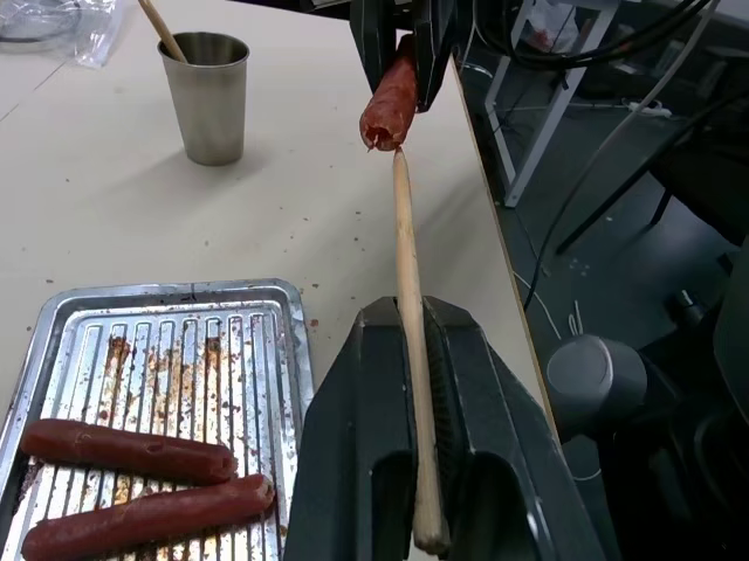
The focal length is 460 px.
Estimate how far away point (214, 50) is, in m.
0.347
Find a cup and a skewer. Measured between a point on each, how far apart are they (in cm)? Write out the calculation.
Cup: pixel (215, 98), depth ≈ 32.2 cm
Skewer: pixel (404, 235), depth ≈ 10.8 cm
Offset across the image ≈ 16.8 cm
Depth offset = 32.2 - 10.8 = 21.4 cm
Total distance = sqrt(offset across the image^2 + depth offset^2) = sqrt(16.8^2 + 21.4^2) = 27.2 cm
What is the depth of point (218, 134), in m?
0.344
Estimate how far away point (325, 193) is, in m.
0.360
